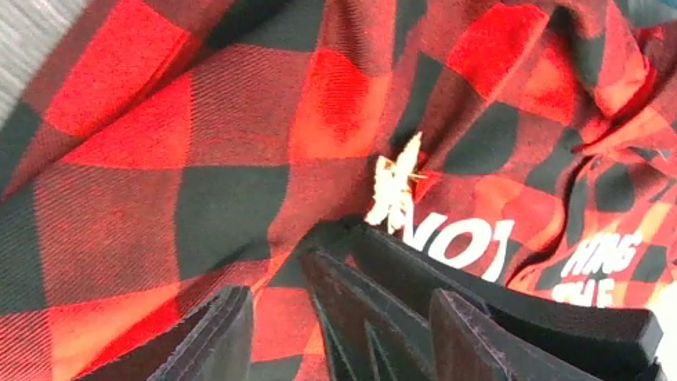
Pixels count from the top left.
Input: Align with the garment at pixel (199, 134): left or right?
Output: left
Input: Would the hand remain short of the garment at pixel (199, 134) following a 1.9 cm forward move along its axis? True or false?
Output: true
